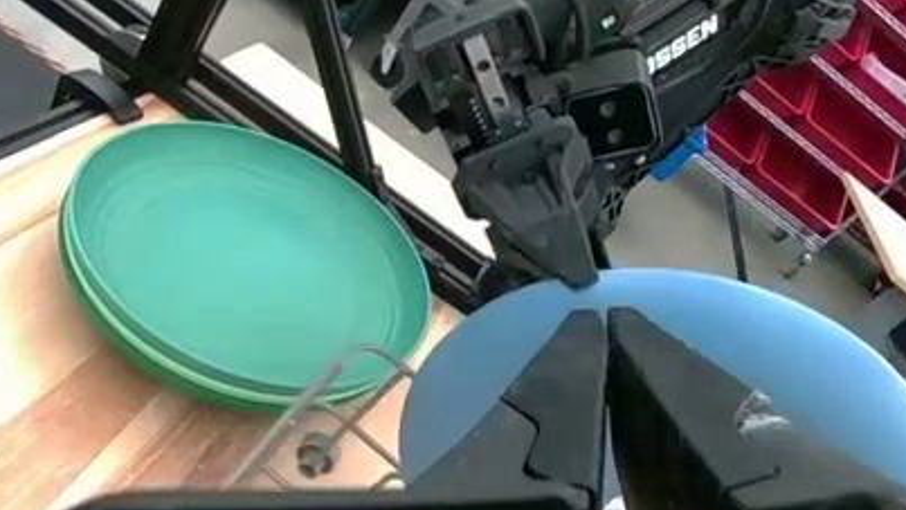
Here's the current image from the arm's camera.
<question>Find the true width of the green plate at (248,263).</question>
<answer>24.5cm</answer>
